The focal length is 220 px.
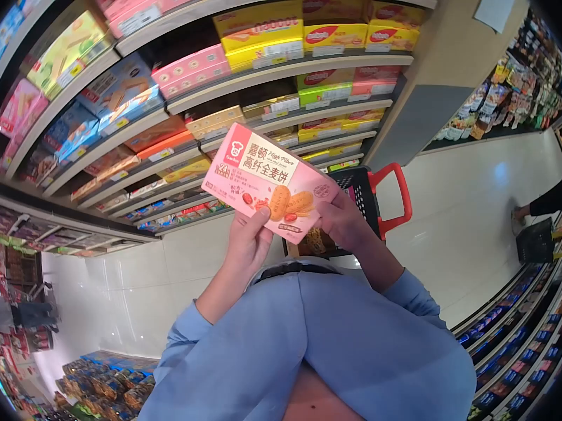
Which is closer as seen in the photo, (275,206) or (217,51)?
(275,206)

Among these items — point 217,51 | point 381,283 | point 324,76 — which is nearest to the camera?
point 381,283

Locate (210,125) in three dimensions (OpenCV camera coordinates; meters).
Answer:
(-0.244, -0.296, 0.680)

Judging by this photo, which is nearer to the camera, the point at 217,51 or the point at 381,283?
the point at 381,283

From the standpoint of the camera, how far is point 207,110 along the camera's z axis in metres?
0.635

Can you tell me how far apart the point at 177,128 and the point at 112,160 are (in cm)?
31.9

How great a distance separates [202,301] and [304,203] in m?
0.261

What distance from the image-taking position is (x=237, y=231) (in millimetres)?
359

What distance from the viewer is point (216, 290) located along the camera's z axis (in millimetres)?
356

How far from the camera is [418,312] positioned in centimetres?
31.8

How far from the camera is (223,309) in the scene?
351mm

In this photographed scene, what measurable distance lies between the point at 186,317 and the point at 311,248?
834 mm

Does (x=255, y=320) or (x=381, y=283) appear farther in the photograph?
(x=381, y=283)

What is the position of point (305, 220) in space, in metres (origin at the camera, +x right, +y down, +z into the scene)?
(0.041, 0.017, 0.356)

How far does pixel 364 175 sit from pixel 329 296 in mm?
763

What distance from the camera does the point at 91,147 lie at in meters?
0.492

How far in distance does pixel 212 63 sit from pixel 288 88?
357 millimetres

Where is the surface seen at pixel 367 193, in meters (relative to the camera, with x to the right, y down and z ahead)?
(0.409, -0.080, 0.960)

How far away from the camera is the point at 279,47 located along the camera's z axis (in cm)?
43.0

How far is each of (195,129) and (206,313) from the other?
0.598m

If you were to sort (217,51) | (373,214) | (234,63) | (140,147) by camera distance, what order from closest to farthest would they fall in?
(217,51) < (234,63) < (140,147) < (373,214)

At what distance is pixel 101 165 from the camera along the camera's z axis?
0.642 meters

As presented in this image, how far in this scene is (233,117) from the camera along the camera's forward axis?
67.0 cm
